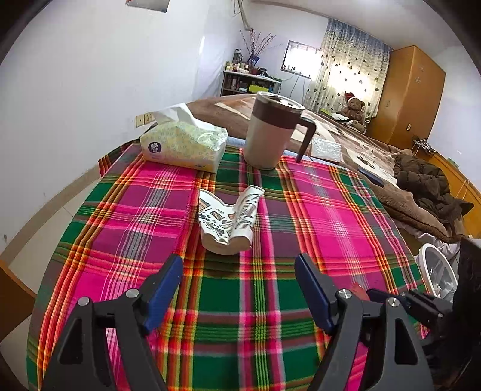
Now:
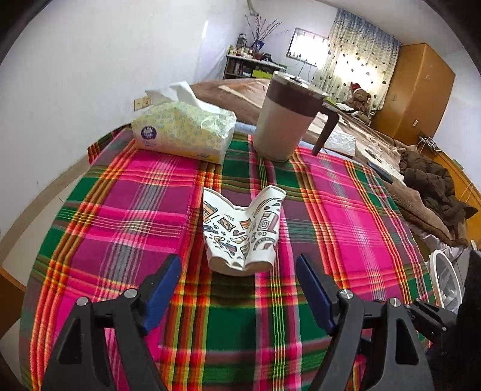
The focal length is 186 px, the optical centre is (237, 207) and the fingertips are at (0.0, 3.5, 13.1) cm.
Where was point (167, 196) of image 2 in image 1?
[171, 197]
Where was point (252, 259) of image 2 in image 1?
[234, 235]
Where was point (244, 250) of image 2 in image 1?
[229, 232]
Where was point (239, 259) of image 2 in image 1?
[225, 238]
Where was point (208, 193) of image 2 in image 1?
[203, 193]
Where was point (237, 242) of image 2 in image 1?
[224, 227]
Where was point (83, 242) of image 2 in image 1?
[102, 230]
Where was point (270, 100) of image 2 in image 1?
[255, 118]
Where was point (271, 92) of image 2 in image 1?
[256, 110]
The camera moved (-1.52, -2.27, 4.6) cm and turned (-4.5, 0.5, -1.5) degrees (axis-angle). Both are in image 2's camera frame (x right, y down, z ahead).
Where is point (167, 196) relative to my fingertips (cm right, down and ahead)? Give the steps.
Same point in image 1: (171, 197)
Lens distortion: small
Corrected for the turn = (171, 197) rotated by (4.5, -0.5, 1.5) degrees = (169, 180)
Shift in y = 180 - 196 = -16 px
Pixels from centre = 180 - 207 = -27 px
Depth = (focal length × move down - pixels from centre × move ahead) / shift = (186 × (-2.27) - (-27) × 4.6) / (-16) = (-422.22 - (-124.2)) / (-16) = -298.02 / (-16) = 18.6 cm
Right of the camera ≈ -7.4 cm
Down from the camera ≈ -1.2 cm
Offset = (right, down, depth) - fingertips = (-7.4, -1.2, 18.6) - (0.0, 3.5, 13.1) = (-7.4, -4.7, 5.5) cm
Between the fingers? no
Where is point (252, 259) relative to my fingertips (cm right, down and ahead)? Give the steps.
Same point in image 1: (234, 235)
Lens distortion: small
Corrected for the turn = (234, 235) rotated by (4.5, -0.5, 1.5) degrees = (232, 220)
Shift in y = 220 - 259 = -39 px
Pixels from centre = 220 - 207 = 13 px
Depth = (focal length × move down - pixels from centre × move ahead) / shift = (186 × (-2.27) - 13 × 4.6) / (-39) = (-422.22 - 59.8) / (-39) = -482.02 / (-39) = 12.4 cm
Right of the camera = (x - centre x) × depth / focal length = (252 - 237) × 12.4 / 186 = 1.0 cm
Down from the camera = (y - centre y) × depth / focal length = (259 - 207) × 12.4 / 186 = 3.5 cm
Offset = (right, down, depth) - fingertips = (1.0, 3.5, 12.4) - (0.0, 3.5, 13.1) = (1.0, 0.0, -0.7) cm
Between the fingers? yes
